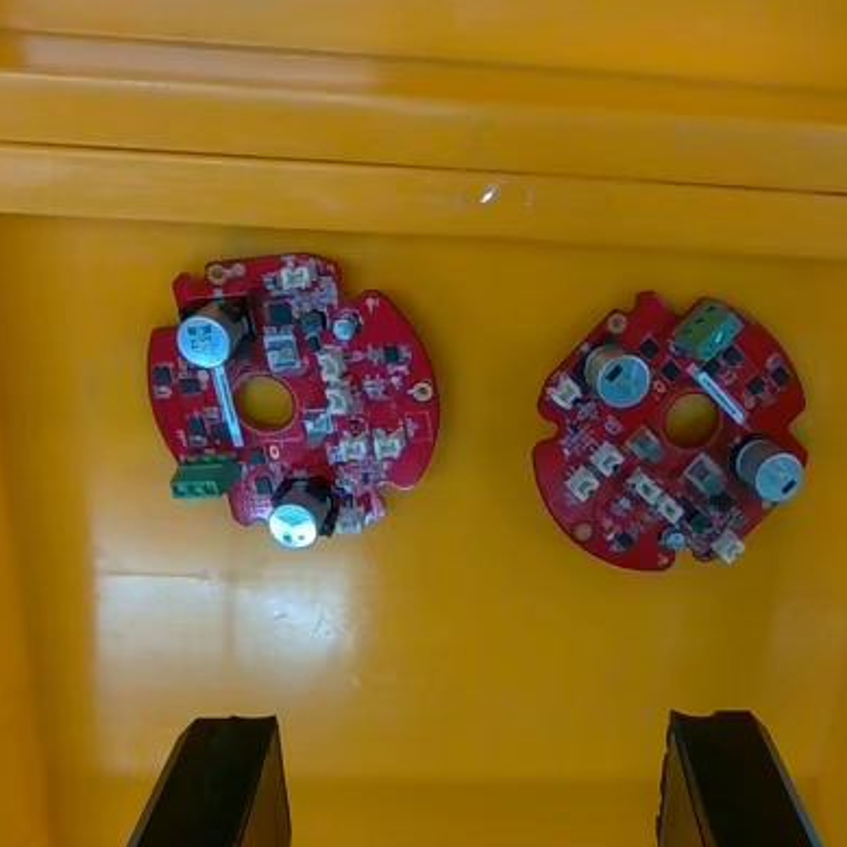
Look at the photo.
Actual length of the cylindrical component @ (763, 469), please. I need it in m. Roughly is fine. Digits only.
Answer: 0.02
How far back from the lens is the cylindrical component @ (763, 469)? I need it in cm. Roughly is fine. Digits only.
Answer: 26
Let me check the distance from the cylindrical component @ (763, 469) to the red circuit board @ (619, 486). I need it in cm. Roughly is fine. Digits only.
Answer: 4
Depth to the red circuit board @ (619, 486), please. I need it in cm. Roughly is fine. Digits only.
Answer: 27
